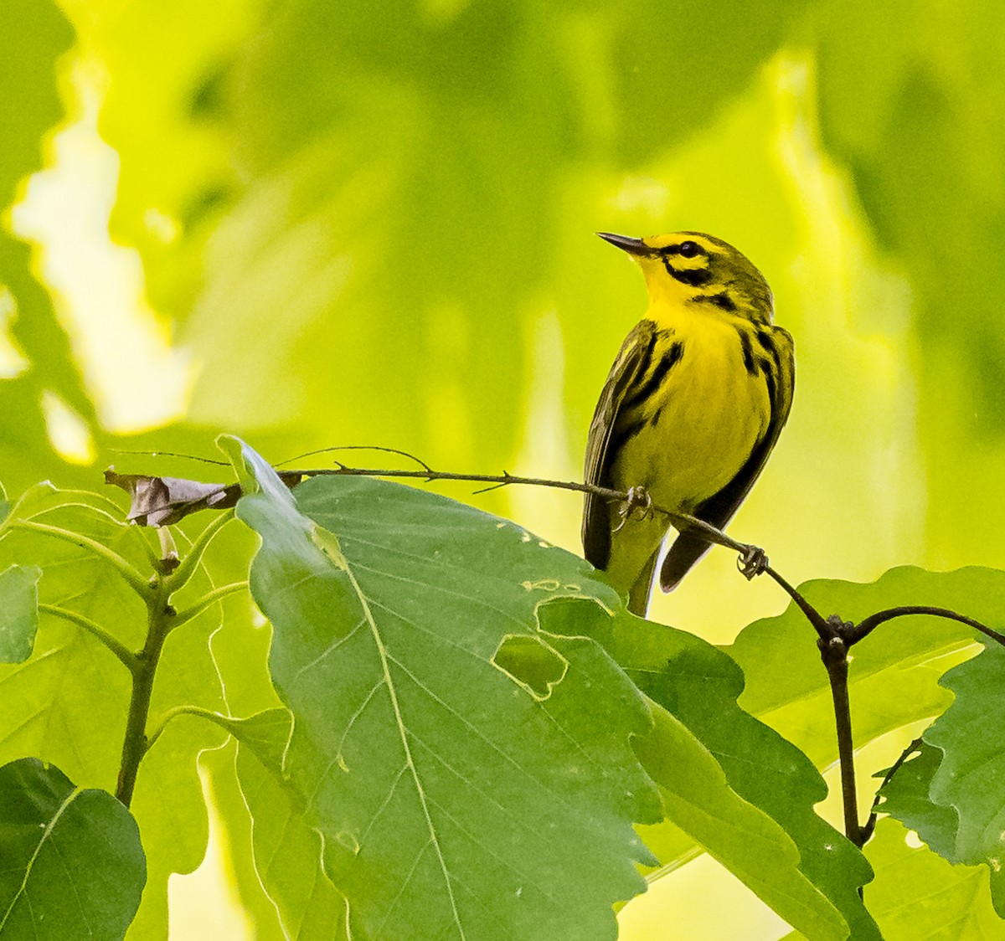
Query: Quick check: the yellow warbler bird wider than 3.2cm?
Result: yes
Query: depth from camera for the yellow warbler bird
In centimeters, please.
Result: 44cm
